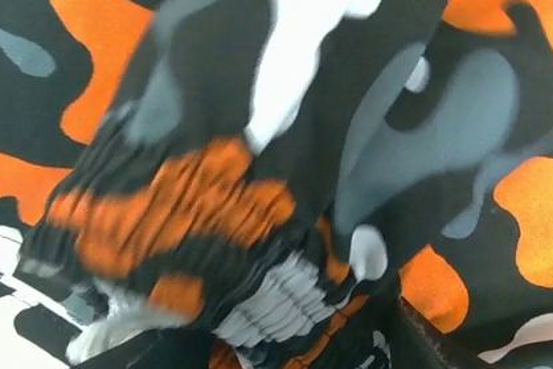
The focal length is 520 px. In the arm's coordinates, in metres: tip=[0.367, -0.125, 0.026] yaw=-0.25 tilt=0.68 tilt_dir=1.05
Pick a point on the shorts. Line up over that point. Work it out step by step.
Shorts: at (294, 124)
Spot straight below the gripper: (292, 322)
Error right in the picture ≈ -0.006 m
Error up in the picture ≈ 0.054 m
Picture right, in the arm's axes = (cos(yaw), sin(yaw)) = (cos(-0.25), sin(-0.25)) = (0.969, -0.247)
Picture up, in the arm's axes = (-sin(yaw), cos(yaw)) = (0.247, 0.969)
Move = error right × picture right + error up × picture up = -0.006 × (0.969, -0.247) + 0.054 × (0.247, 0.969) = (0.008, 0.054) m
Goal = tip + move = (0.367, -0.125) + (0.008, 0.054) = (0.375, -0.071) m
Length of the move = √(0.008² + 0.054²) = 0.055 m
Lined up before moving (within 0.02 m)? 0.055 ≥ 0.02, so no
